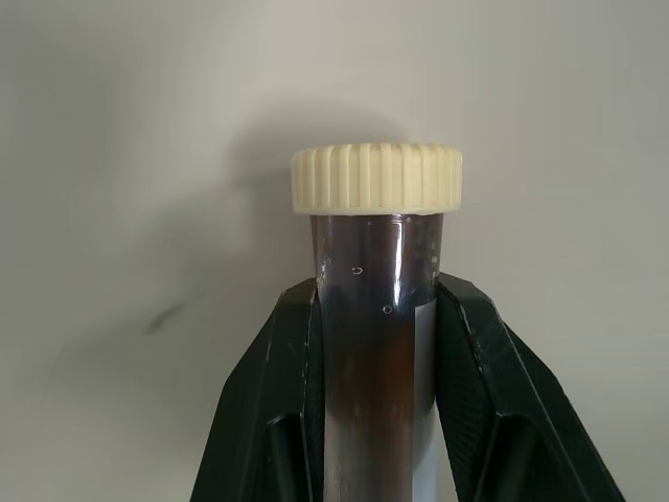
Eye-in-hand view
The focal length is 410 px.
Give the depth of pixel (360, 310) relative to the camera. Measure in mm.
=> About 77 mm.
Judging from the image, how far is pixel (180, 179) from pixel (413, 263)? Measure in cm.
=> About 6 cm.
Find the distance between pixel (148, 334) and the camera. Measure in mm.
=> About 104 mm.
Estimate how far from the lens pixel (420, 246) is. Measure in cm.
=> About 8 cm.
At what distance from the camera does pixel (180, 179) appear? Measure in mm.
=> About 98 mm.
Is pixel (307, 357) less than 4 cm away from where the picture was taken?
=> No.
